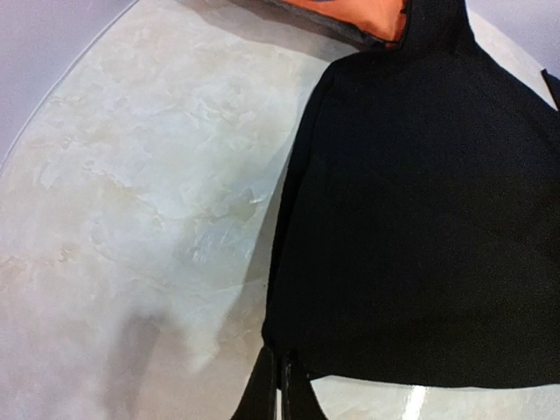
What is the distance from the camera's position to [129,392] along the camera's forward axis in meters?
0.13

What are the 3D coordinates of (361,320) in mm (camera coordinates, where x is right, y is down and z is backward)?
(49, 67, -160)

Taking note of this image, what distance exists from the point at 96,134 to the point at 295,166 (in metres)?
0.14

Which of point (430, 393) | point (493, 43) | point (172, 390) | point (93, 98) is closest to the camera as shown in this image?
point (172, 390)

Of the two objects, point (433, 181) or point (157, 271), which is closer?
point (157, 271)

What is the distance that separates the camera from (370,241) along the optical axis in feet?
0.58

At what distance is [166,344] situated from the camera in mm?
143

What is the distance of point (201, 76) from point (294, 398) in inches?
8.25

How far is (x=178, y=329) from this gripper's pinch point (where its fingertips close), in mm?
79

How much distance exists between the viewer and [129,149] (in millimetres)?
175

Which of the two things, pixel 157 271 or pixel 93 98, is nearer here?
pixel 157 271

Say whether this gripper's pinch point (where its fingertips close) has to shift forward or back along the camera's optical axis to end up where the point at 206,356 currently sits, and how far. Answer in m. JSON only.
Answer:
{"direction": "forward", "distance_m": 0.053}

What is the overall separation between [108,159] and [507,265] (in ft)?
0.99

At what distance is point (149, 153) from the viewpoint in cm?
17.7

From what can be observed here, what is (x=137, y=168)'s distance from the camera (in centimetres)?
17.2

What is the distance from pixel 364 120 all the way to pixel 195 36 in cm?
15.5

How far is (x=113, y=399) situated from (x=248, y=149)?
6.92 inches

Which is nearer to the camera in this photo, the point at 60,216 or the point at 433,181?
the point at 60,216

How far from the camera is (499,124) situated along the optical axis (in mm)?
233

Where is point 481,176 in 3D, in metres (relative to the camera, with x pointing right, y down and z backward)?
(0.168, -0.024, -0.206)

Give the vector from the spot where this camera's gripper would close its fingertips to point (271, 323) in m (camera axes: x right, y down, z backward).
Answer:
(-0.004, 0.012, -0.061)

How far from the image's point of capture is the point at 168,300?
0.498ft

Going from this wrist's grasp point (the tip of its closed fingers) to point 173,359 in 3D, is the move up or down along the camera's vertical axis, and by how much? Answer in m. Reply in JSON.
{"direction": "down", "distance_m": 0.031}

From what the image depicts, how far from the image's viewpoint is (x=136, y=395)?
0.13 metres

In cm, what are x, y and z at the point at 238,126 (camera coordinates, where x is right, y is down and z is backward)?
(-2.6, -5.3, -19.4)

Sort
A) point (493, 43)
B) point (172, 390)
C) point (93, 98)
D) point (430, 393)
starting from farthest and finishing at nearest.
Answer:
point (493, 43), point (93, 98), point (430, 393), point (172, 390)

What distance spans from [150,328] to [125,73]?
181 mm
